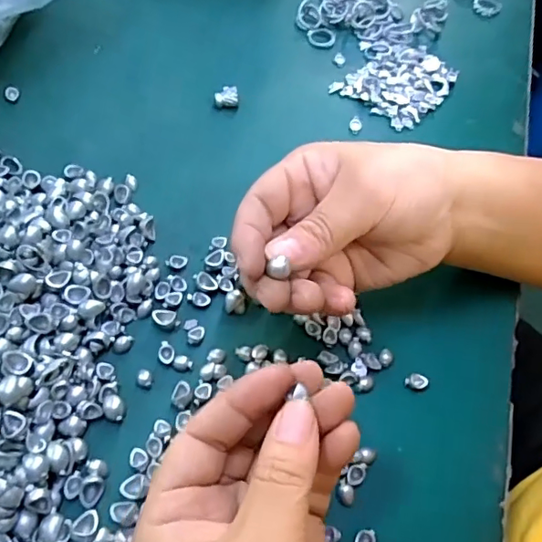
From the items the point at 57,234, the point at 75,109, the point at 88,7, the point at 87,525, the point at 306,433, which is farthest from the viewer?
the point at 88,7

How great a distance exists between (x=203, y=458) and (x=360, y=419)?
98mm

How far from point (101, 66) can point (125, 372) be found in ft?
0.767

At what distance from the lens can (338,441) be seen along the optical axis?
7.35 inches

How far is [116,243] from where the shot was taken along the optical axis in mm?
285

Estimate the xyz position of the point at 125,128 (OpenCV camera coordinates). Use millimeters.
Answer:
(-96, -94, 345)

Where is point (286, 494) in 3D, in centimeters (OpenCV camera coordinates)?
(0.5, 6.9, 16.3)

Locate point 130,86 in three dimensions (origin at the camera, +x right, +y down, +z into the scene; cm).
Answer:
(-9.8, -12.9, 36.7)

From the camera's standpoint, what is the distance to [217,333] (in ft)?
0.890

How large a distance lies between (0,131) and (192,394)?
8.24 inches

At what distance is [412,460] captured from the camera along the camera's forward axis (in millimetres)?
247

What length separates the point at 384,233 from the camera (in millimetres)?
235

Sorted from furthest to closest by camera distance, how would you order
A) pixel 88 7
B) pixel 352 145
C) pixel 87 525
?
pixel 88 7 → pixel 352 145 → pixel 87 525

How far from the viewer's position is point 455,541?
230 mm

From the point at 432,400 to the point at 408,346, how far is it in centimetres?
2.9

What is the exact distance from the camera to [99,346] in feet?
0.830

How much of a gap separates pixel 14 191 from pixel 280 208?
161 mm

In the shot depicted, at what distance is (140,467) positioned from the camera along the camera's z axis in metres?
0.228

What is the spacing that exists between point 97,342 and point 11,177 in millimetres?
121

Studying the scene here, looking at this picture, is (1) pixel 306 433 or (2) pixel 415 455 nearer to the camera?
(1) pixel 306 433

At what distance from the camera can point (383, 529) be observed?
0.228m

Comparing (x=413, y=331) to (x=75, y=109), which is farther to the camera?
(x=75, y=109)

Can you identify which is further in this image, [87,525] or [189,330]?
[189,330]
